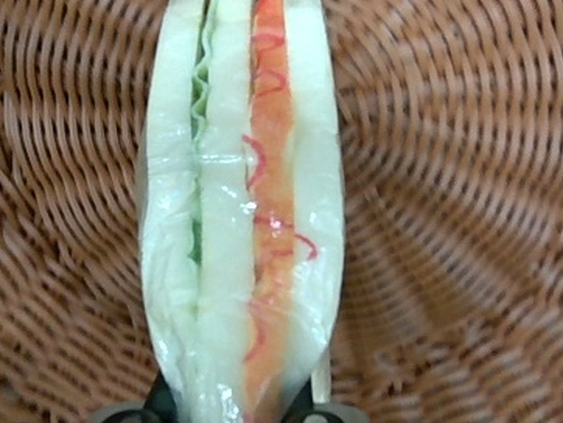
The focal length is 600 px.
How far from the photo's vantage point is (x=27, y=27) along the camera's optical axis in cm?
20.8

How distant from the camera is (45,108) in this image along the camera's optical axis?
0.216 meters

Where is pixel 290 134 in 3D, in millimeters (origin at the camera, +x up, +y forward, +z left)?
(19, 149, -2)

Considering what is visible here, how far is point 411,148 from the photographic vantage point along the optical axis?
0.679 feet

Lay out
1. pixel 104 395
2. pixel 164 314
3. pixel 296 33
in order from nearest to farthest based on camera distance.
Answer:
pixel 164 314 → pixel 296 33 → pixel 104 395

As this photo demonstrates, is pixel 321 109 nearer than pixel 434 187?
Yes

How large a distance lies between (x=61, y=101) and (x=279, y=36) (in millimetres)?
96

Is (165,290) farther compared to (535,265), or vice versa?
(535,265)

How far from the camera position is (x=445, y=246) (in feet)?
0.716

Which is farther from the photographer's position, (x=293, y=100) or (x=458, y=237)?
(x=458, y=237)

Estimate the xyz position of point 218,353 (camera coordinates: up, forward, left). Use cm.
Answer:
(-3.1, 13.2, 1.4)

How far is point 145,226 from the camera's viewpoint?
143mm

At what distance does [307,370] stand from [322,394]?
0.49 inches

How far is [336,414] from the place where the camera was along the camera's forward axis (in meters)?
0.125

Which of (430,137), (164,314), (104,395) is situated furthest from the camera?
(104,395)

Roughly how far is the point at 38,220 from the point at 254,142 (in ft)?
0.413

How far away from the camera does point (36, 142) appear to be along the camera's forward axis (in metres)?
0.221

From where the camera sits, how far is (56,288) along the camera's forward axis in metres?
0.233

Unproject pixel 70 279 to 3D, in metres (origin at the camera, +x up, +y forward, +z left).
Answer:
(-0.026, 0.237, 0.082)

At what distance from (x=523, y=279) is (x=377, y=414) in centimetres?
7.4

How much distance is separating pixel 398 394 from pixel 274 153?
129mm

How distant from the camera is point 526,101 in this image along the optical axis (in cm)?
19.6

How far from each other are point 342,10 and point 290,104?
59 mm
